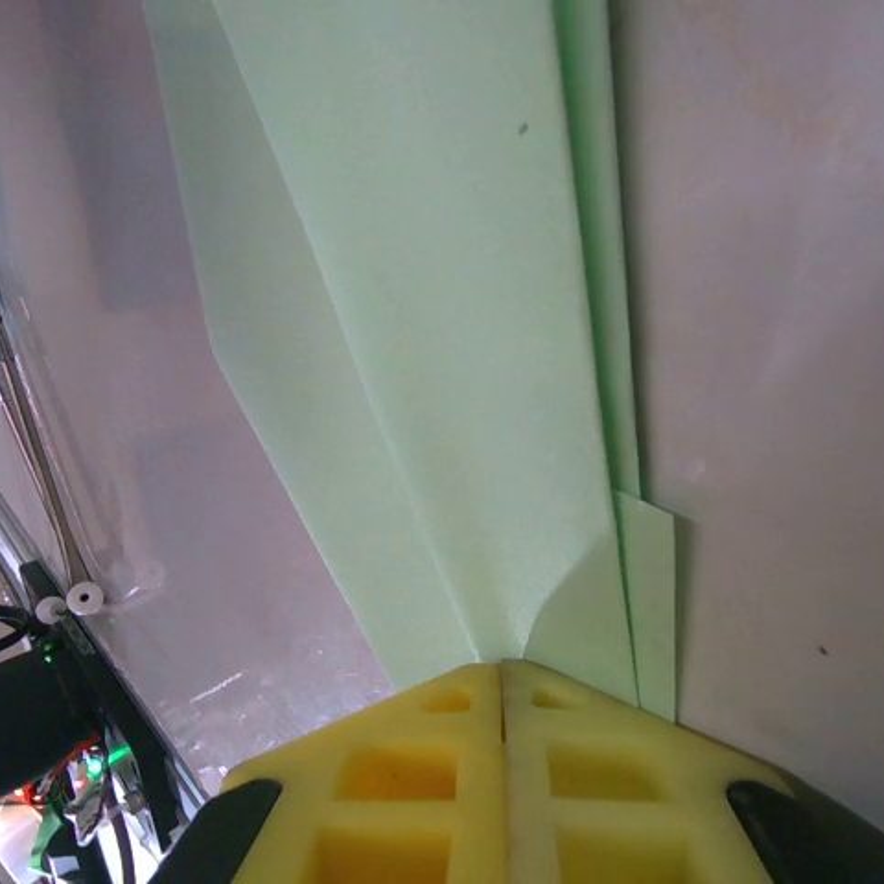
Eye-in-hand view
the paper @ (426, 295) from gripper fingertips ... 5.2 cm.
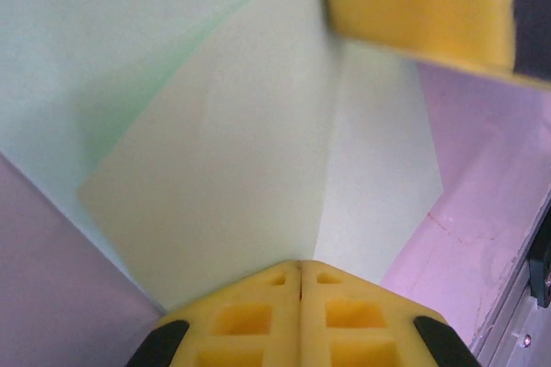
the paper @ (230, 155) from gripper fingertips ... 4.0 cm.
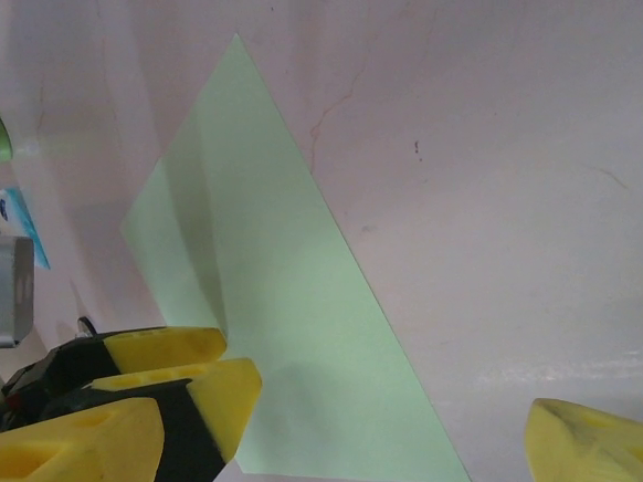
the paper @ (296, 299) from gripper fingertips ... 10.7 cm.
